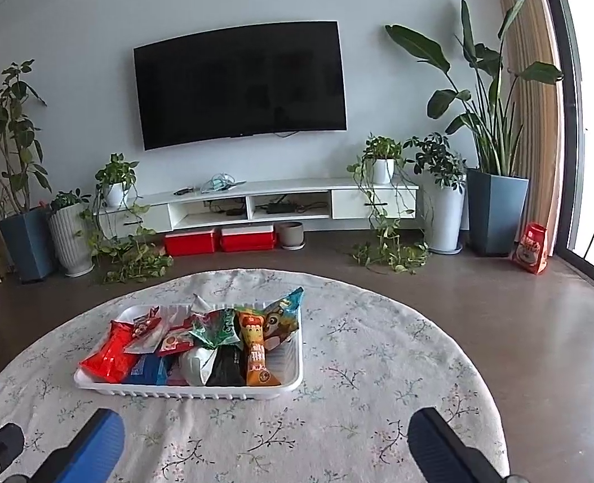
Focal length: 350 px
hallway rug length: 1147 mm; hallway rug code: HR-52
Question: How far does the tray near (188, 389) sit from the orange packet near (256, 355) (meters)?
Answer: 0.08

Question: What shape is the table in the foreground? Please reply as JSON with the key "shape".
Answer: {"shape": "round"}

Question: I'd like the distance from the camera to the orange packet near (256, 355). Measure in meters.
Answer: 0.36

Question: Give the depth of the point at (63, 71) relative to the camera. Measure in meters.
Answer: 1.97

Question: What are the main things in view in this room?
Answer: Television, white cabinet, potted plants, red boxes, cloth-covered table, tray of packets, curtain

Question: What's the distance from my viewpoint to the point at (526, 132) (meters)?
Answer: 1.94

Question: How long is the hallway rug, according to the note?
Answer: 1147 mm

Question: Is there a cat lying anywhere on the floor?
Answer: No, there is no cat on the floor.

